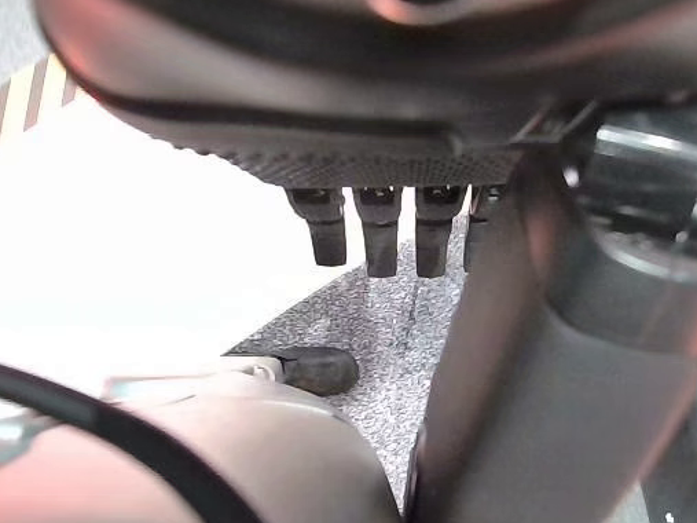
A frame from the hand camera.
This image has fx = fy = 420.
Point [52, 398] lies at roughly 79 millimetres from the camera.
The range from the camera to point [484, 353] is 73 millimetres.
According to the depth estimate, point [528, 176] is 65 millimetres from the camera.
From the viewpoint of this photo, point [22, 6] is 714 millimetres away.
